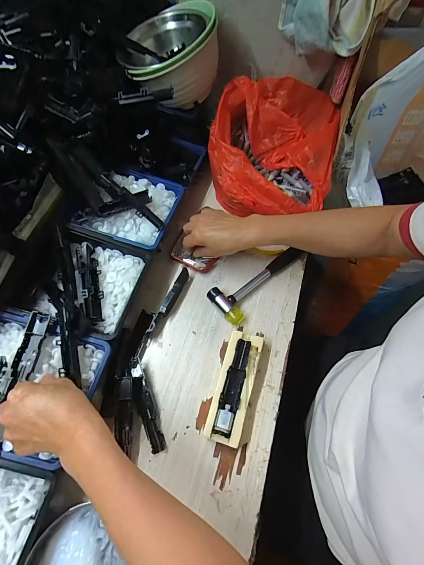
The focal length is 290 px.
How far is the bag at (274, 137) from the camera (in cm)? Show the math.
Edge pixels: (272, 77), (272, 215)
Physical size ≈ 24.1 cm
Apparent size = 215 - 77 = 138 px
Distance from the camera = focal length × physical size / apparent size = 290 × 24.1 / 138 = 50.6 cm
